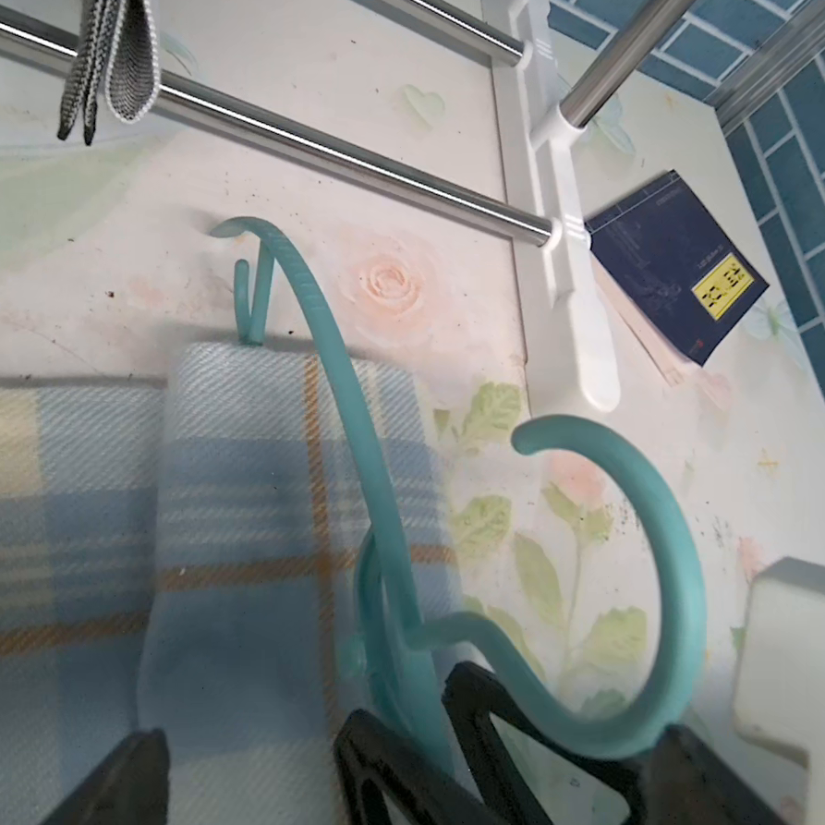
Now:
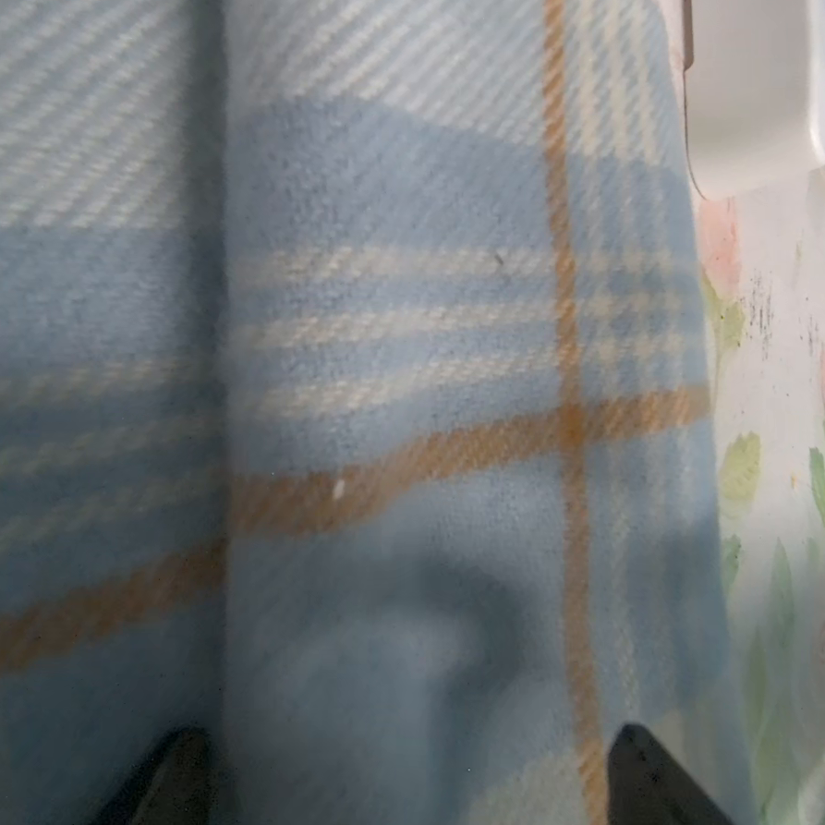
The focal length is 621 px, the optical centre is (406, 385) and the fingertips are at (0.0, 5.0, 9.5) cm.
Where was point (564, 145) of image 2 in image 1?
[319, 437]
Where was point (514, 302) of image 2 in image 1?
[286, 506]
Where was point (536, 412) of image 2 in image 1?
[301, 555]
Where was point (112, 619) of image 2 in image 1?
[105, 631]
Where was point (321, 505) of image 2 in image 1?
[176, 579]
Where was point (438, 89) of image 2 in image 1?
[240, 427]
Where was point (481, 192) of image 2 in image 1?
[266, 462]
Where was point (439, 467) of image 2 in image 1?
[245, 577]
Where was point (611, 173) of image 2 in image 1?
[351, 445]
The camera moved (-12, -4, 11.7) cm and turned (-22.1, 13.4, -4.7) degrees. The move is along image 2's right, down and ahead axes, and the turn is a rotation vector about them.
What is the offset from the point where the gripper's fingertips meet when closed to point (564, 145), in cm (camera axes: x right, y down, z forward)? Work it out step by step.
Same point in image 1: (319, 437)
Lens distortion: small
Without the rotation = (319, 437) rotated by (22.1, -13.4, 4.7) degrees = (159, 171)
Shift in x = 159 - 564 = -405 px
Pixels from centre = 159 - 406 = -247 px
Depth = (focal length * move right - pixels from centre * move ahead) / shift = (621 * (-12) - (-247) * 11.7) / (-405) = (-7452 - (-2889.9)) / (-405) = -4562.1 / (-405) = 11.3 cm
Right of the camera ≈ 2.9 cm
Down from the camera ≈ -4.1 cm
Offset = (right, down, depth) - fingertips = (2.9, -4.1, 11.3) - (0.0, 5.0, 9.5) = (2.9, -9.1, 1.8) cm
Between the fingers? no
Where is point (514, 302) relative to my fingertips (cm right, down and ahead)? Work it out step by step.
Same point in image 1: (286, 506)
Lens distortion: small
Without the rotation = (286, 506) rotated by (22.1, -13.4, 4.7) degrees = (123, 245)
Shift in x = 123 - 514 = -391 px
Pixels from centre = 123 - 406 = -283 px
Depth = (focal length * move right - pixels from centre * move ahead) / shift = (621 * (-12) - (-283) * 11.7) / (-391) = (-7452 - (-3311.1)) / (-391) = -4140.9 / (-391) = 10.6 cm
Right of the camera = (x - centre x) * depth / focal length = (514 - 406) * 10.6 / 621 = 1.8 cm
Down from the camera = (y - centre y) * depth / focal length = (302 - 385) * 10.6 / 621 = -1.4 cm
Offset = (right, down, depth) - fingertips = (1.8, -1.4, 10.6) - (0.0, 5.0, 9.5) = (1.8, -6.4, 1.1) cm
Between the fingers? no
